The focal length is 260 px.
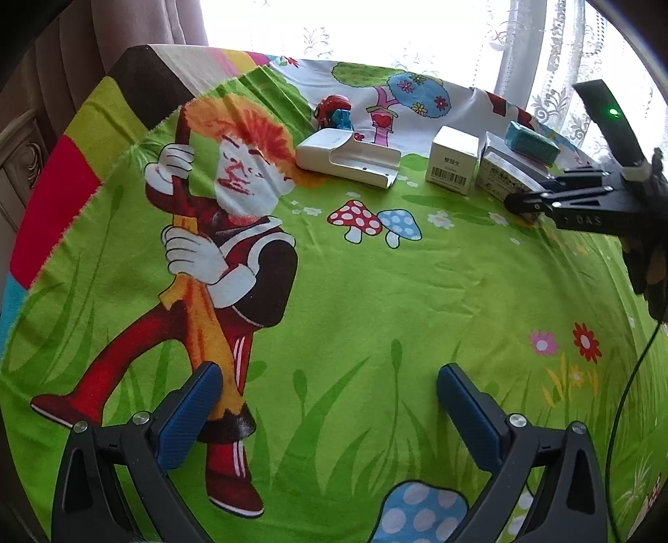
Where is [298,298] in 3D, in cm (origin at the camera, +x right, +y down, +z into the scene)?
(-1.7, 0.7, 13.6)

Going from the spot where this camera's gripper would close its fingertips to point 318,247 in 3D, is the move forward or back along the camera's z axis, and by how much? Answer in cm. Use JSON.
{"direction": "forward", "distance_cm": 2.6}

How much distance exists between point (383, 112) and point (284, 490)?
370mm

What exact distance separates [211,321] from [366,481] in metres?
0.105

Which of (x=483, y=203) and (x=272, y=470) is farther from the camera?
(x=483, y=203)

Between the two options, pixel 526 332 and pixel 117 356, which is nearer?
pixel 117 356

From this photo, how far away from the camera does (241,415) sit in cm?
10.1

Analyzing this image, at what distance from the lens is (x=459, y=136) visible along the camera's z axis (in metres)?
0.191

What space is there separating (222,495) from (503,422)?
0.116 metres

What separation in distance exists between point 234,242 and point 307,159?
0.102 metres

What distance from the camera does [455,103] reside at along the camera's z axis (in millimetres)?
275

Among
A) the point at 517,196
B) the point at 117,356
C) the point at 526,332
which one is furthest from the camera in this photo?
the point at 517,196

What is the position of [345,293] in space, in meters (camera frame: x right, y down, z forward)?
(0.008, 0.004, 0.139)

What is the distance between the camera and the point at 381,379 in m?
0.112

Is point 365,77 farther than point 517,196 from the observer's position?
Yes

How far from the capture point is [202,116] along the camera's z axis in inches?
5.10

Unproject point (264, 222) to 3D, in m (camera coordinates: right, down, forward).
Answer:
(-0.044, -0.042, 0.162)

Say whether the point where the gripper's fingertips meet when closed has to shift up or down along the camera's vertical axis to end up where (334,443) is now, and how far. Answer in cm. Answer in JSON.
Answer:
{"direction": "down", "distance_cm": 3.2}

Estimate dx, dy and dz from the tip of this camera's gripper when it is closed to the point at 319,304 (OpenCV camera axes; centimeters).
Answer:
(-0.6, -2.5, 0.4)

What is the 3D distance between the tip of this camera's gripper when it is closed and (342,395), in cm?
2.7

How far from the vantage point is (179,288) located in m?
0.116

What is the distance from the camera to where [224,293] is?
0.426 ft

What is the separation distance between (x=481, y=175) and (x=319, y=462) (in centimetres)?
24.9

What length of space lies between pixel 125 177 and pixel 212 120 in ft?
0.249

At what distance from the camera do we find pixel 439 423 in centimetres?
10.0

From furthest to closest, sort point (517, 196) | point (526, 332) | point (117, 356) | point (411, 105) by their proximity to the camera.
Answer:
point (411, 105) → point (517, 196) → point (526, 332) → point (117, 356)

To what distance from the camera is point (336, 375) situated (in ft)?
0.373
